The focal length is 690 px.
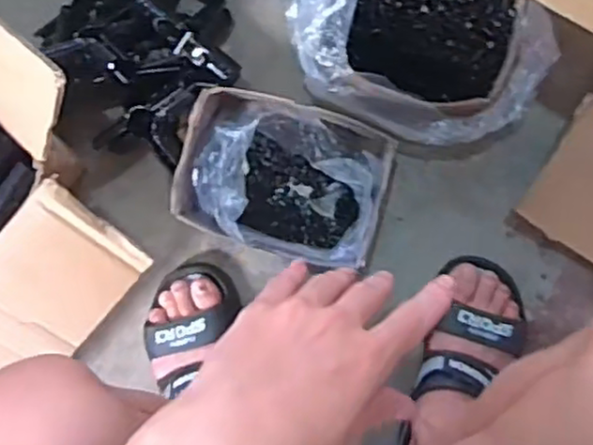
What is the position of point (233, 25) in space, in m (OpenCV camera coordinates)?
(-0.072, -0.224, 0.776)

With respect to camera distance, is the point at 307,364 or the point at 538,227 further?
the point at 538,227

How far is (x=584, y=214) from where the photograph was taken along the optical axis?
74.7 centimetres

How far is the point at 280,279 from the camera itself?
0.411 m

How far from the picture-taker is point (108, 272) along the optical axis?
711mm

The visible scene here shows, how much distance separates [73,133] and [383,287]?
0.496 metres

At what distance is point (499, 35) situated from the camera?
0.725m

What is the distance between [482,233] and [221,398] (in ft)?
1.815

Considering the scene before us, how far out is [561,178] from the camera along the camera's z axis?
28.84 inches

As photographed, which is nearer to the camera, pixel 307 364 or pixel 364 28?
pixel 307 364

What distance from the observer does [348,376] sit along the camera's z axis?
34.6cm

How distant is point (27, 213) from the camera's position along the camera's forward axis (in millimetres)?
668

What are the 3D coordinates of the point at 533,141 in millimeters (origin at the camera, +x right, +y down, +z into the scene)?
(265, -92, 780)

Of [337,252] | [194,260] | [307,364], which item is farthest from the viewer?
[194,260]

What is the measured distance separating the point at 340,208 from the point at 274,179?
0.081 meters

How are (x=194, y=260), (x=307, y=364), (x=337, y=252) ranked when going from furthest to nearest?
(x=194, y=260) → (x=337, y=252) → (x=307, y=364)

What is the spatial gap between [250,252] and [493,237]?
0.280 metres

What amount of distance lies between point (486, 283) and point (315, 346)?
473 mm

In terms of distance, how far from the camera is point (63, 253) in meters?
0.690

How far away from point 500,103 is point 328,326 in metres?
0.436

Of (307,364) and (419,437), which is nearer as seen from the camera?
(307,364)

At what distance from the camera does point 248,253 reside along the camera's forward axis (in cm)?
79.8

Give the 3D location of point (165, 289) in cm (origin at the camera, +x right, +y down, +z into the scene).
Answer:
(-14.9, 7.5, 79.3)
